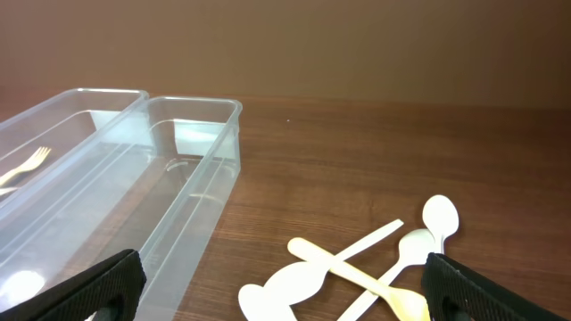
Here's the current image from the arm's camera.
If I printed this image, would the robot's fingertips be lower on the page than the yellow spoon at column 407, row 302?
No.

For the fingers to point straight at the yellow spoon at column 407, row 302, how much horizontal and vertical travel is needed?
4.2 inches right and 5.6 inches down, then it's aligned.

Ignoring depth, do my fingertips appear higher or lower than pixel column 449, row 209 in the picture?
In the picture, the fingertips appear lower than pixel column 449, row 209.

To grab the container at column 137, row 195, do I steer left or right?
Left, that's it.

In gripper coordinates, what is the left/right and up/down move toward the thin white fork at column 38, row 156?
In the tool frame, pointing the fingers straight at the thin white fork at column 38, row 156 calls for a shift of 12.8 inches left and 3.3 inches down.

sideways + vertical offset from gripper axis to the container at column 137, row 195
The alignment correction needed for the container at column 137, row 195 in the gripper's own frame is 7.5 inches left and 5.0 inches down.

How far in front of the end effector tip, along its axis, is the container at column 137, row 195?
It's 9.7 inches.

